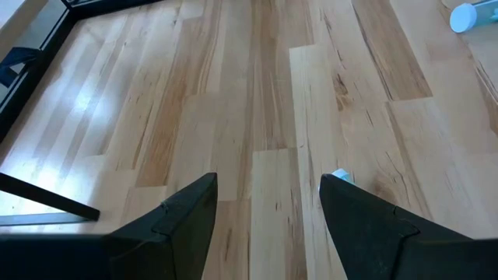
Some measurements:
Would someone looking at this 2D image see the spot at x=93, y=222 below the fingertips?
yes
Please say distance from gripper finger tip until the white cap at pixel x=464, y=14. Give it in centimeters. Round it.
30 cm
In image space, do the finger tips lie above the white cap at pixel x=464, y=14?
no
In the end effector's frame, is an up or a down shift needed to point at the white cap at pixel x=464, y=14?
up
